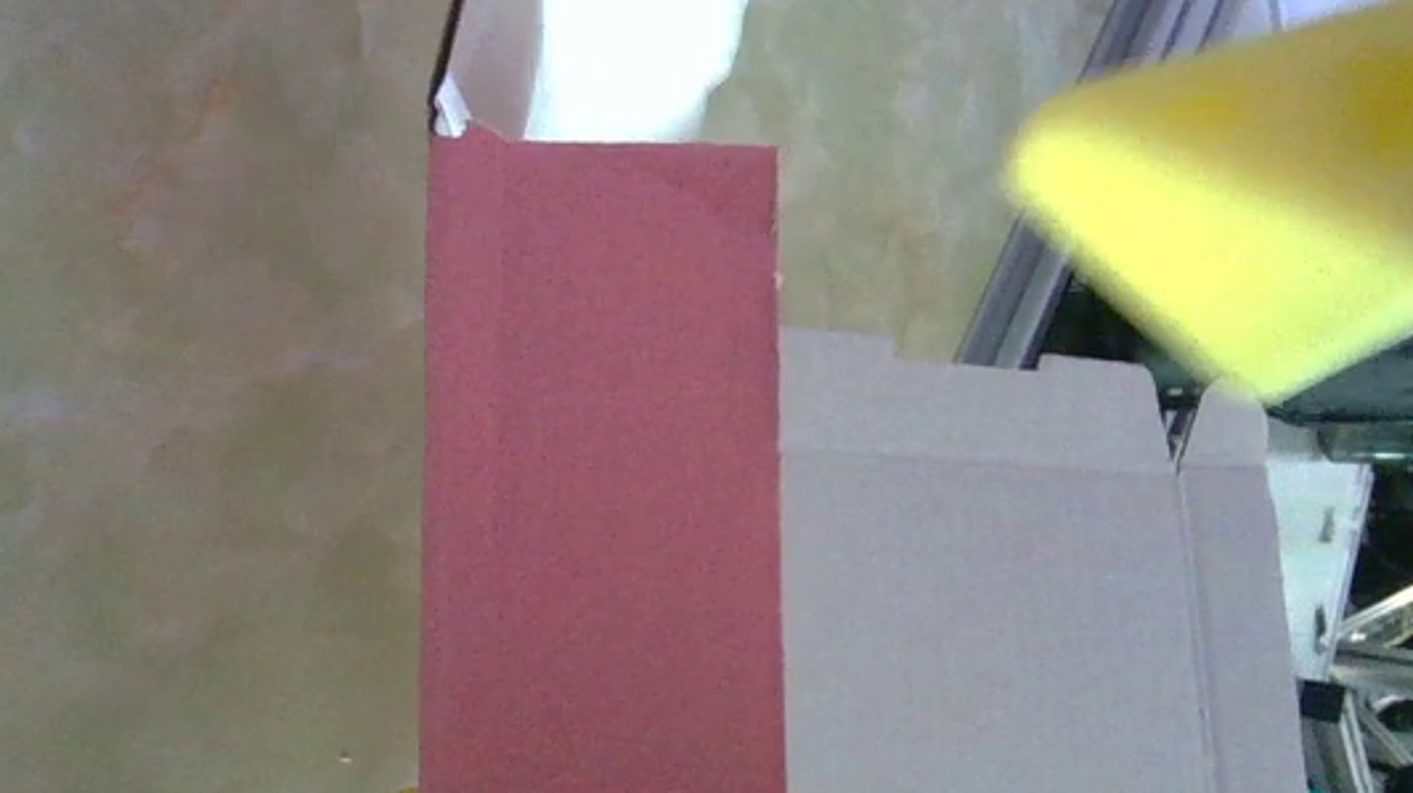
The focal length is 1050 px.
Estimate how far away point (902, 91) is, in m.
0.323
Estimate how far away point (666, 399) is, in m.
0.077
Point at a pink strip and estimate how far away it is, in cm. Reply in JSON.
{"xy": [603, 621], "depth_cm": 7.5}
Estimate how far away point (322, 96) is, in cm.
18.5
